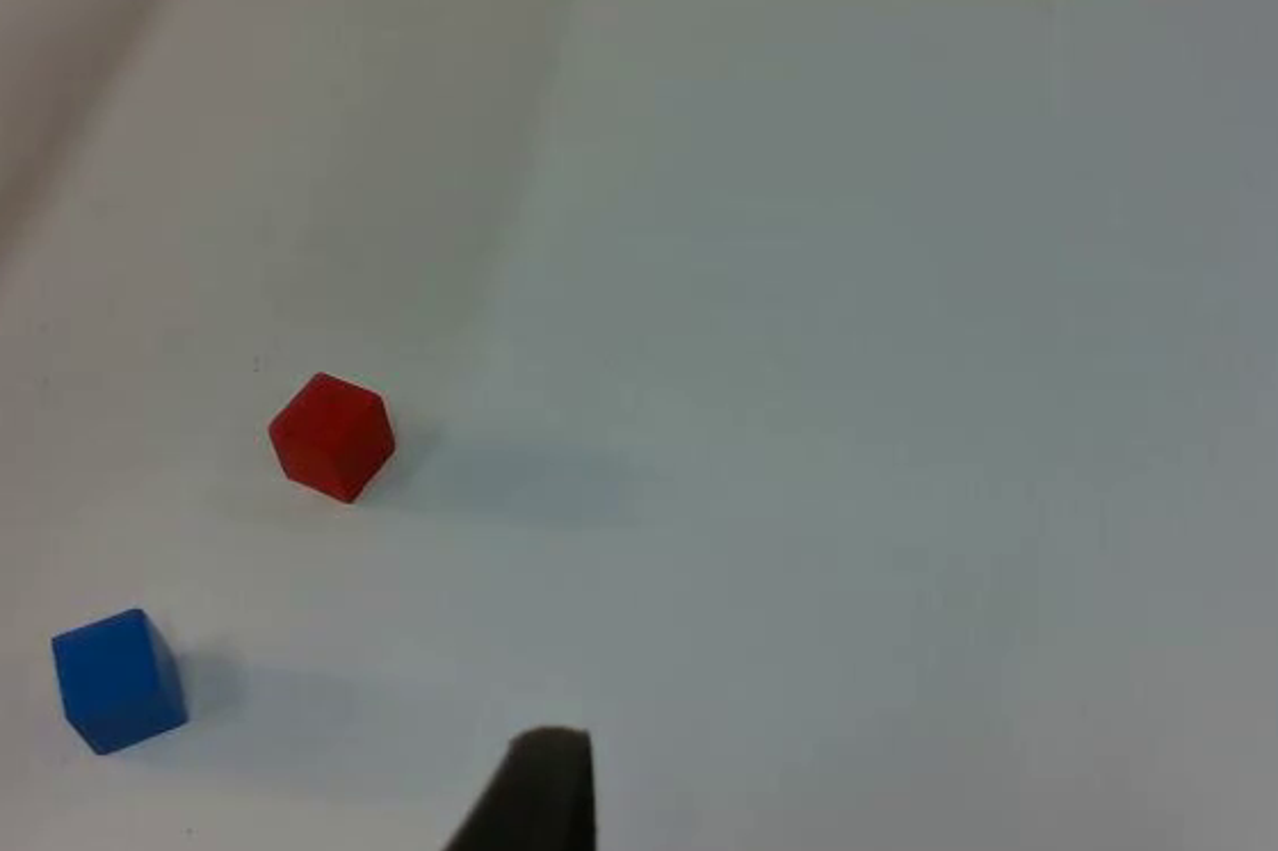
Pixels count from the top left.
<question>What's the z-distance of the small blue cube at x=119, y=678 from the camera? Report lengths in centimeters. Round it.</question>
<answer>Approximately 42 cm.</answer>
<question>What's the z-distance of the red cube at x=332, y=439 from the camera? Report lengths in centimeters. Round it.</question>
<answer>Approximately 48 cm.</answer>
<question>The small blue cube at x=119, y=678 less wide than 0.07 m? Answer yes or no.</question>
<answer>yes</answer>
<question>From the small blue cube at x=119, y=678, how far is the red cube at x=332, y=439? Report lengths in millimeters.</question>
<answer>About 106 mm, straight-line.</answer>
